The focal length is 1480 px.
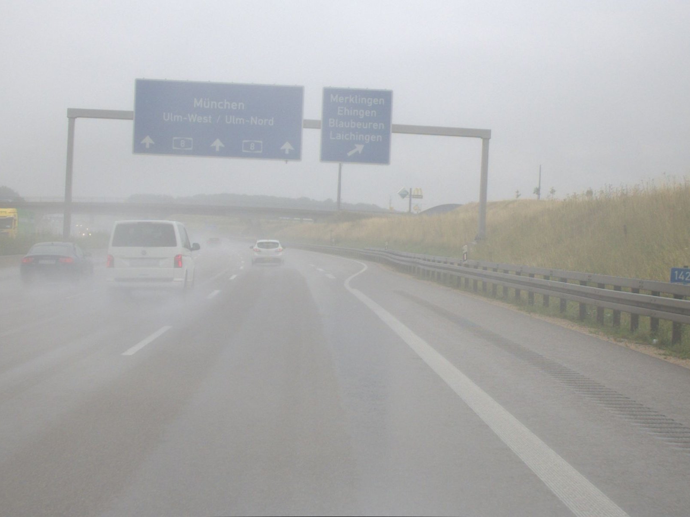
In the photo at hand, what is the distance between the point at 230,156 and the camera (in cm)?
7971

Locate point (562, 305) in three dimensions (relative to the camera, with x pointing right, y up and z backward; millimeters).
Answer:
(4703, -1006, -32102)

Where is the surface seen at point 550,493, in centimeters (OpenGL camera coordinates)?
(126, -143, -907)

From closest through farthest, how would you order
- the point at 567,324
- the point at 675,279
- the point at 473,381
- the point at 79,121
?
1. the point at 473,381
2. the point at 675,279
3. the point at 567,324
4. the point at 79,121

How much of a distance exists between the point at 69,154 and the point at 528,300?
47.2m

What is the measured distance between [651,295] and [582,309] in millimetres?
5254

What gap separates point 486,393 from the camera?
1487cm

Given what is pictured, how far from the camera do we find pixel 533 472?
32.1 ft

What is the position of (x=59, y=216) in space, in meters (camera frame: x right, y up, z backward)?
(-15.27, 2.27, -78.91)

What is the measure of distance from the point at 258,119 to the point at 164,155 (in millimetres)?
5445

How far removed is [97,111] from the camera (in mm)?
79335

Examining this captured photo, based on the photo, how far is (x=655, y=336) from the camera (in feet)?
75.2

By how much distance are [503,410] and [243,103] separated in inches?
2661

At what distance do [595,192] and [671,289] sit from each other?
208 centimetres

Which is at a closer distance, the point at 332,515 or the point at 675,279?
the point at 332,515

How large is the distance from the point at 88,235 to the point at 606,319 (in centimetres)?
5470

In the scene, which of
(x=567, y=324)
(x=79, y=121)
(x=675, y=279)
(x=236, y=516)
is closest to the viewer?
(x=236, y=516)

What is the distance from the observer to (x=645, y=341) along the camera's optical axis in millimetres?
22705

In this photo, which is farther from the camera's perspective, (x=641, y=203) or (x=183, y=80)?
(x=183, y=80)

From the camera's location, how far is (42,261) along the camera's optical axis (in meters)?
42.5

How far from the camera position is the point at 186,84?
262 ft

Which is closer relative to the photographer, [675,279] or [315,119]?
[675,279]

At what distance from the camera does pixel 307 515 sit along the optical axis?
8261 millimetres
